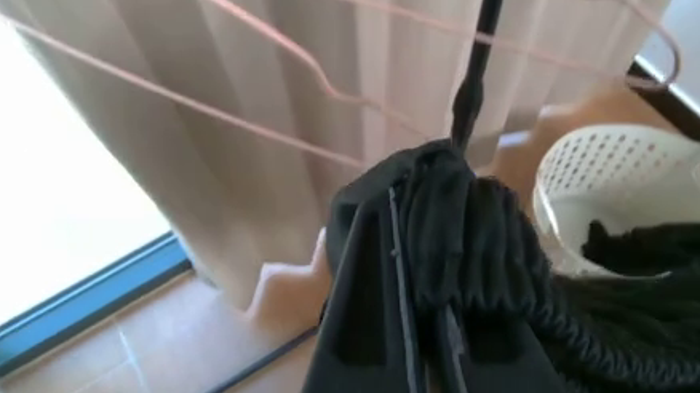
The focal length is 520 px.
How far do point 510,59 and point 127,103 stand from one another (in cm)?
78.5

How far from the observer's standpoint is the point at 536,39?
114.8cm

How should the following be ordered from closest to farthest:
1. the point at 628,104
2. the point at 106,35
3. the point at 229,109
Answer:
the point at 106,35 → the point at 229,109 → the point at 628,104

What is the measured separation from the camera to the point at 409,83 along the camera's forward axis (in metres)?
1.071

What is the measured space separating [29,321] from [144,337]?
27.9 centimetres

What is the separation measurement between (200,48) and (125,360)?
93.9cm

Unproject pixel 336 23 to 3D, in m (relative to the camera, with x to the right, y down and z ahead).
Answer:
(-0.019, -0.254, 0.788)

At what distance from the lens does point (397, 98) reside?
111.2 centimetres

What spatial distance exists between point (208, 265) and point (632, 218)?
1.081 meters

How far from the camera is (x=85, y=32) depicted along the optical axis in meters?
0.606

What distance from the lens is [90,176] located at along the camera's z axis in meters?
1.109

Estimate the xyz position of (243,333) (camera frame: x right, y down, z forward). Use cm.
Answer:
(-27.0, 35.0, 133.6)

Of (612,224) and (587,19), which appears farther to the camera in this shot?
(612,224)

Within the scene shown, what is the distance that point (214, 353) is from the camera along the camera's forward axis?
1.313 m

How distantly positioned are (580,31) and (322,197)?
28.90 inches

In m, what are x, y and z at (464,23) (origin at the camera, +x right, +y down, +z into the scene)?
(0.204, -0.308, 0.943)

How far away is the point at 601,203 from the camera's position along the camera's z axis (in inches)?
55.78

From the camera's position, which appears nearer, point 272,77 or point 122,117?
point 122,117

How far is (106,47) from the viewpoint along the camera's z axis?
63.9 cm

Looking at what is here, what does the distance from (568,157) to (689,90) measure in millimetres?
535

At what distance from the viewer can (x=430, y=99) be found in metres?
1.116

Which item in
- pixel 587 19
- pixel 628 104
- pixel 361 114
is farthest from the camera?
pixel 628 104

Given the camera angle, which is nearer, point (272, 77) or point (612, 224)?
point (272, 77)
